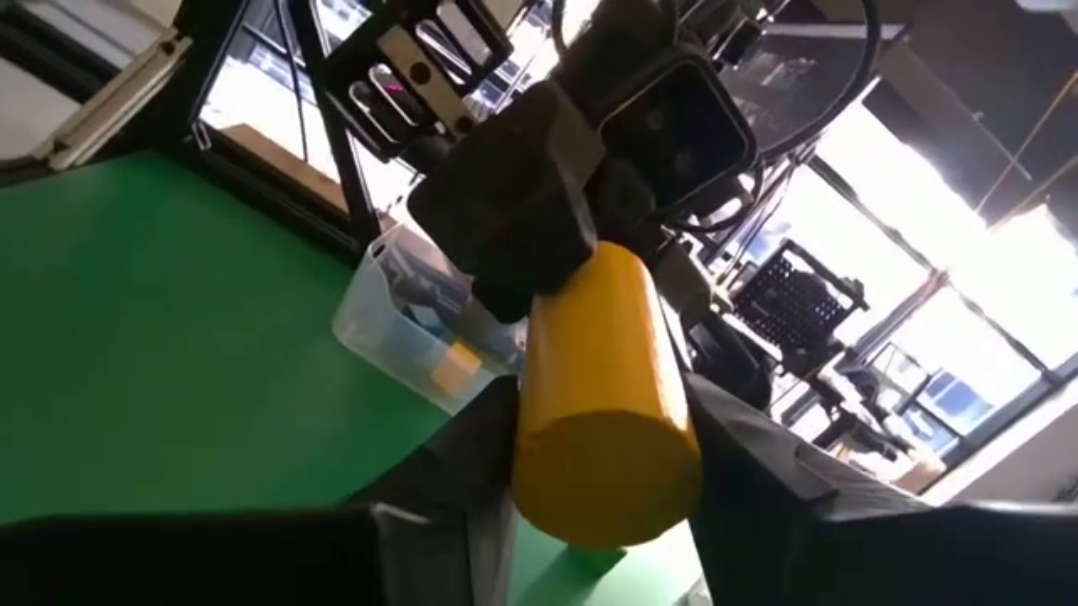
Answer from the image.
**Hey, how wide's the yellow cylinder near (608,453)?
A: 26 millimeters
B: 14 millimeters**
A

